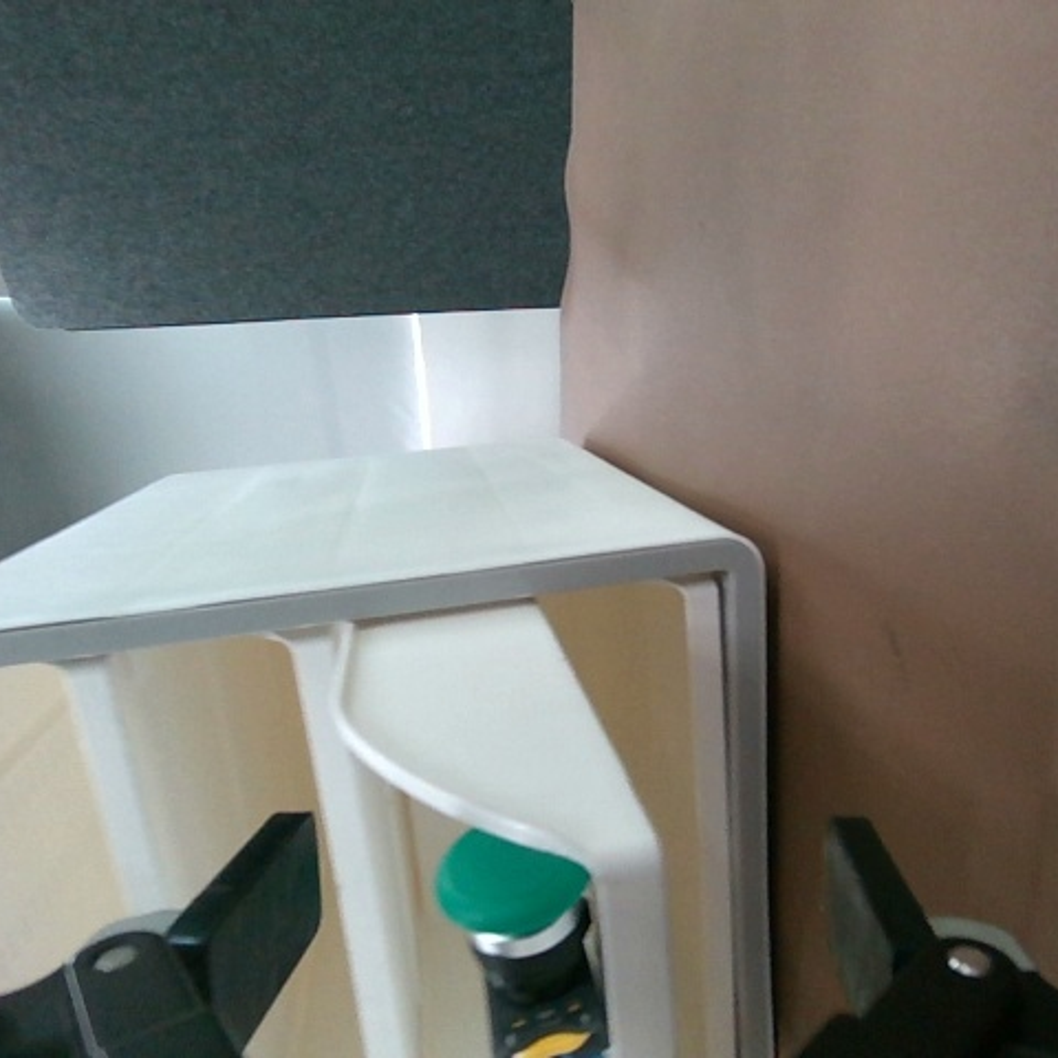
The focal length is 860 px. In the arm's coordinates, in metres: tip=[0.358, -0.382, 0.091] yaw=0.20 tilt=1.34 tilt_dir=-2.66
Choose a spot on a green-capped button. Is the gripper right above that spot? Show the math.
Green-capped button: pixel (497, 887)
Where the gripper would land: (589, 857)
Gap right in the picture ≈ -0.035 m
Gap up in the picture ≈ -0.035 m
Picture right, in the arm's axes = (cos(yaw), sin(yaw)) = (cos(0.20), sin(0.20)) = (0.980, 0.199)
Picture up, in the arm's axes = (-sin(yaw), cos(yaw)) = (-0.199, 0.980)
Move = gap right * picture right + gap up * picture up = -0.035 * (0.980, 0.199) + (-0.035) * (-0.199, 0.980) = (-0.027, -0.041) m
Goal = tip + move = (0.358, -0.382) + (-0.027, -0.041) = (0.331, -0.423) m
Distance to move = sqrt((-0.027)^2 + (-0.041)^2) = 0.049 m
Lined up (within 0.02 m)? 0.049 >= 0.02, so no
